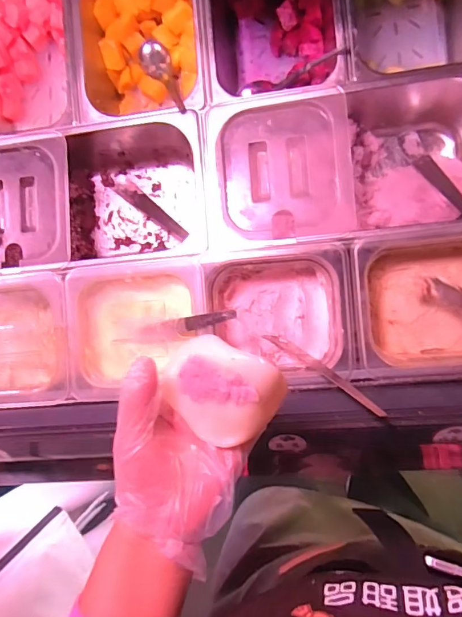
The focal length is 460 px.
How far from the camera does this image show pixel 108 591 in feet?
1.052

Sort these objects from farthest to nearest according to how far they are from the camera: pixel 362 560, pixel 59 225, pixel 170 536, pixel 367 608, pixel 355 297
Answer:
pixel 59 225
pixel 355 297
pixel 362 560
pixel 170 536
pixel 367 608

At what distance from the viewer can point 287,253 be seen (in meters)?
0.522

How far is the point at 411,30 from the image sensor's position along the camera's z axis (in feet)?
1.923

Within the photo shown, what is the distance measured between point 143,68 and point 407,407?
55.7cm

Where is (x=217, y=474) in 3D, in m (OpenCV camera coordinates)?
(-0.010, 0.127, 0.352)

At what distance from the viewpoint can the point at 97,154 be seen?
0.654 metres

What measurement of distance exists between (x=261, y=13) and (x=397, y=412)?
549 millimetres

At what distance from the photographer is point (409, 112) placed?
583mm

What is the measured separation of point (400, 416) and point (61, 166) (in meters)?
0.494

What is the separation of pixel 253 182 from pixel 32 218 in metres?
0.286

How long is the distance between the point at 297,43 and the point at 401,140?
0.610ft

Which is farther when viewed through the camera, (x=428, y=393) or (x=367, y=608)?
(x=428, y=393)

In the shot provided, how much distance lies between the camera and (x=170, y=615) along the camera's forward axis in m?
0.327

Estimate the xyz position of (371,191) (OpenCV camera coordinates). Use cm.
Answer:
(18.1, -15.1, 59.5)

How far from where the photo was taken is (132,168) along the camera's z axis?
65.6cm

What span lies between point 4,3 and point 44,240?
13.48 inches

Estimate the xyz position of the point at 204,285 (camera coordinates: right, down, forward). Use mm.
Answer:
(-31, -27, 529)

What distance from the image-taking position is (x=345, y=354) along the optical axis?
1.661 ft

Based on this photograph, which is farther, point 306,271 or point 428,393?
point 306,271

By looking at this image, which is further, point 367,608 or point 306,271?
point 306,271

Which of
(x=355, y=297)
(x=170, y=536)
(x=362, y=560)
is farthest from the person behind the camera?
(x=355, y=297)

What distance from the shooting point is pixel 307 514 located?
66.7 centimetres
